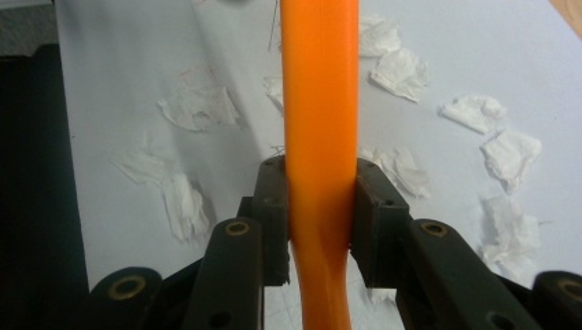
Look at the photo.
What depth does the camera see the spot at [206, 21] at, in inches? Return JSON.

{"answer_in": 10.3}

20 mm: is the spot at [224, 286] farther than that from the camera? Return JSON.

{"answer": true}

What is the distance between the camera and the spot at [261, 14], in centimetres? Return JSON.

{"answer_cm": 27.4}

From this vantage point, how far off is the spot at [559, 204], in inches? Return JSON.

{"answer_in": 9.5}

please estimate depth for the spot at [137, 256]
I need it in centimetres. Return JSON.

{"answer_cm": 18.5}

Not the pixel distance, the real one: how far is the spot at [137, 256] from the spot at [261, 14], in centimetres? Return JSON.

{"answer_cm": 22.5}

